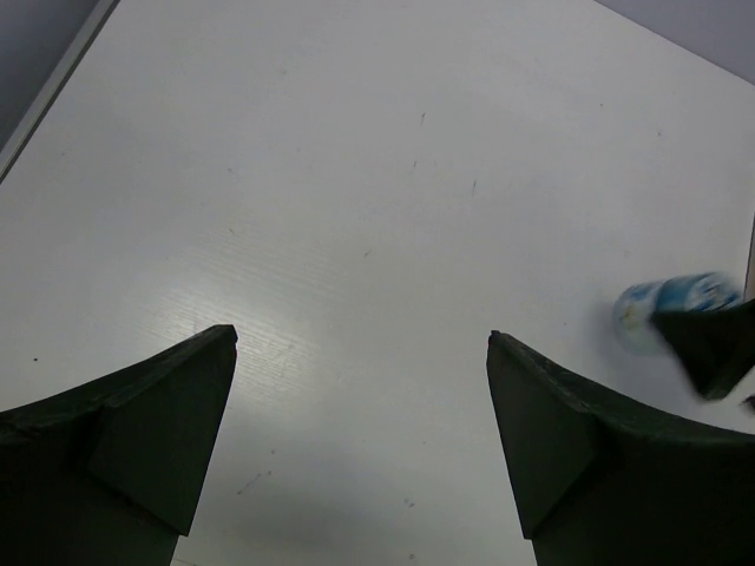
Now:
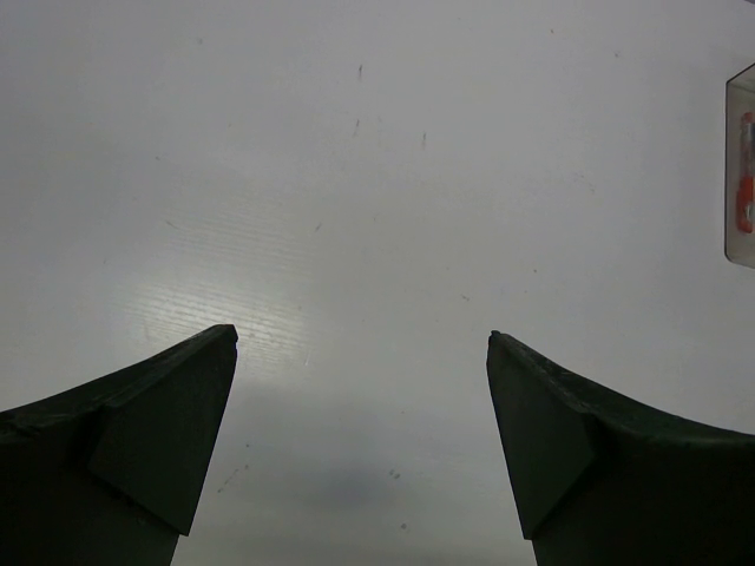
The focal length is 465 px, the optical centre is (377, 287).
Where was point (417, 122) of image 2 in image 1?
[469, 169]
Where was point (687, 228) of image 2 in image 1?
hidden
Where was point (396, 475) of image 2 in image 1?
[411, 504]
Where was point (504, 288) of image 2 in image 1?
[534, 336]
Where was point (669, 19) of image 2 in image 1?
[712, 107]
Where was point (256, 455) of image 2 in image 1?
[279, 463]
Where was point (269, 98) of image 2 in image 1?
[337, 130]
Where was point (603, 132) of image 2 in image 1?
[641, 202]
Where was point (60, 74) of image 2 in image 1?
[155, 85]
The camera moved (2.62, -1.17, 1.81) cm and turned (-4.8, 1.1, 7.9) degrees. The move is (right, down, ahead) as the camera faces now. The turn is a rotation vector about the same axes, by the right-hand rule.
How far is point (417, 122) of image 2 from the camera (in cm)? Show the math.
In image 1: (469, 169)
Lens distortion: small
Corrected for the turn = (469, 169) rotated by (4.8, -1.1, -7.9) degrees = (442, 116)
Disparity in x = 442 - 417 = 25 px
Pixels from centre = 442 - 377 = 65 px
Depth = (focal length × move right - pixels from centre × move ahead) / disparity = (465 × 2.62 - 65 × 1.81) / 25 = (1218.3 - 117.65) / 25 = 1100.65 / 25 = 44.0 cm
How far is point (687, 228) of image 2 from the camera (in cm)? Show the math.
In image 1: hidden, so can't triangulate
Depth by eye ≈ 48.3 cm
